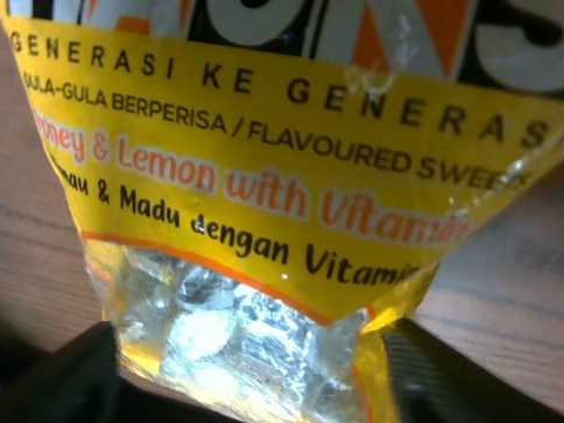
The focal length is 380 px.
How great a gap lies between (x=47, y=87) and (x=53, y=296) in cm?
14.3

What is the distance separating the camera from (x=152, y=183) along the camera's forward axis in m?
0.063

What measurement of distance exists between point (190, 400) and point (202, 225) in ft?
0.600

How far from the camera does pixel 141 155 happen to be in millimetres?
61

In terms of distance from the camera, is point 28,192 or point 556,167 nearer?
point 556,167

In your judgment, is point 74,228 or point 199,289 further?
point 74,228

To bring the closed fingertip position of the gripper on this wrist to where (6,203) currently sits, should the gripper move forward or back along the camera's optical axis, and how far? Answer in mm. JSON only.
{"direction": "forward", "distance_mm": 39}

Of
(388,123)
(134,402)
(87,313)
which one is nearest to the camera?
(388,123)

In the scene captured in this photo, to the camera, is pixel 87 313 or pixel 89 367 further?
pixel 87 313

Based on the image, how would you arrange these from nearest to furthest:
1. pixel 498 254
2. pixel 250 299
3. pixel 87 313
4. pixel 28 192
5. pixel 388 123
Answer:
pixel 388 123
pixel 250 299
pixel 498 254
pixel 28 192
pixel 87 313

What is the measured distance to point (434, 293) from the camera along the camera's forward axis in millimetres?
107

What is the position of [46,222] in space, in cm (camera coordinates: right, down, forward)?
(-8.8, 0.4, 13.5)

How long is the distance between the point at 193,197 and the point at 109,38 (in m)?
0.027

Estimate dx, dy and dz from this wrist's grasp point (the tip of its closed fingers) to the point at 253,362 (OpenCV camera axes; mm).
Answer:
(2, -2, -12)

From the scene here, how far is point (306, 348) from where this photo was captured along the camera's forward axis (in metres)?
0.075

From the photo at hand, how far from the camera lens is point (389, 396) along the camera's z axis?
0.285ft

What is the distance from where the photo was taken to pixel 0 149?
116 millimetres

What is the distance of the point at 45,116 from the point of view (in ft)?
0.214

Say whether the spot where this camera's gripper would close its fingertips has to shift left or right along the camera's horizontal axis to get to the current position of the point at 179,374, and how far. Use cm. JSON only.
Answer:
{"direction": "left", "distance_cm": 1.7}

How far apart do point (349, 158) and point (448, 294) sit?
2.79 inches

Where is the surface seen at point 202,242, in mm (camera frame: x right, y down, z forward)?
(-14, 5, 65)

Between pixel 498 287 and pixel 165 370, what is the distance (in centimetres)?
8.7

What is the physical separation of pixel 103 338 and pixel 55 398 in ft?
0.064

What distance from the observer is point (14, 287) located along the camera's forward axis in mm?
177

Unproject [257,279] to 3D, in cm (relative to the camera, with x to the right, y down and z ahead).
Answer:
(-0.4, 1.2, 6.6)

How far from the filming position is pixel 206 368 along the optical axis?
8.9cm

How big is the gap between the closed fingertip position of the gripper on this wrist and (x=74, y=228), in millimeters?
81
